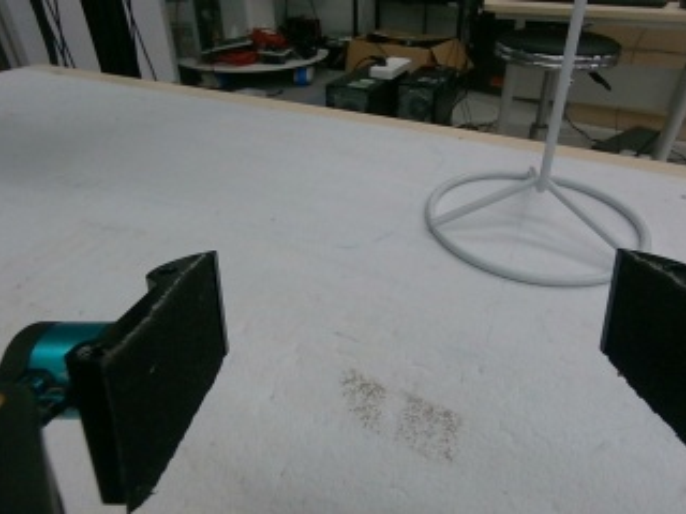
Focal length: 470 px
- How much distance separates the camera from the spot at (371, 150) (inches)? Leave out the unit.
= 15.4
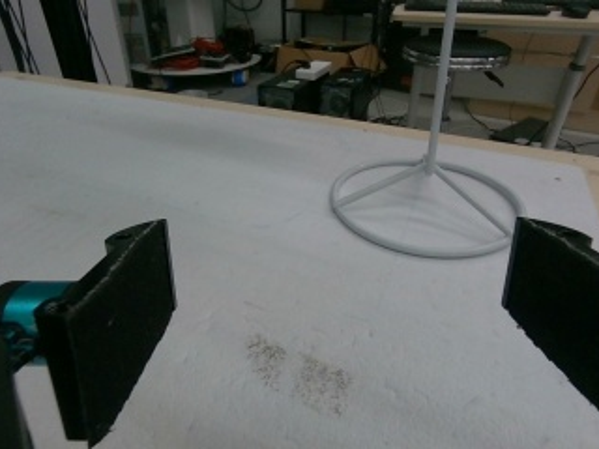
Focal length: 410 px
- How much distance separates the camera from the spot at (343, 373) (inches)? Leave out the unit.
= 7.0
